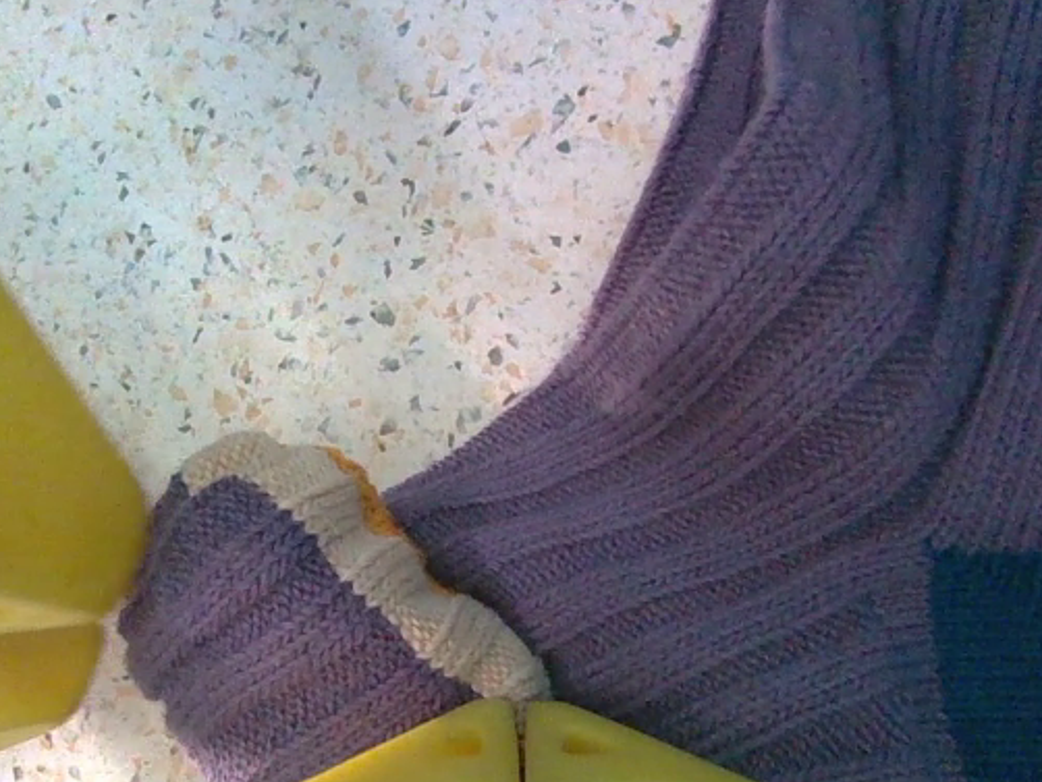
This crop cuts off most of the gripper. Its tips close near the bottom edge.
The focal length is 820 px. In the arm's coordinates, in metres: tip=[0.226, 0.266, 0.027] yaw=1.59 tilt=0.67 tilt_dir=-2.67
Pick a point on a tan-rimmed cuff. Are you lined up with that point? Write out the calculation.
Tan-rimmed cuff: pixel (366, 540)
Spot straight below the gripper: (573, 712)
Offset right in the picture ≈ -0.016 m
Offset up in the picture ≈ 0.024 m
Picture right, in the arm's axes = (cos(yaw), sin(yaw)) = (cos(1.59), sin(1.59)) = (-0.019, 1.000)
Picture up, in the arm's axes = (-sin(yaw), cos(yaw)) = (-1.000, -0.019)
Move = offset right · picture right + offset up · picture up = -0.016 · (-0.019, 1.000) + 0.024 · (-1.000, -0.019) = (-0.024, -0.016) m
Target = tip + move = (0.226, 0.266) + (-0.024, -0.016) = (0.202, 0.250) m
Distance to move = √((-0.024)² + (-0.016)²) = 0.029 m
Lined up (within 0.02 m)? 0.029 ≥ 0.02, so no
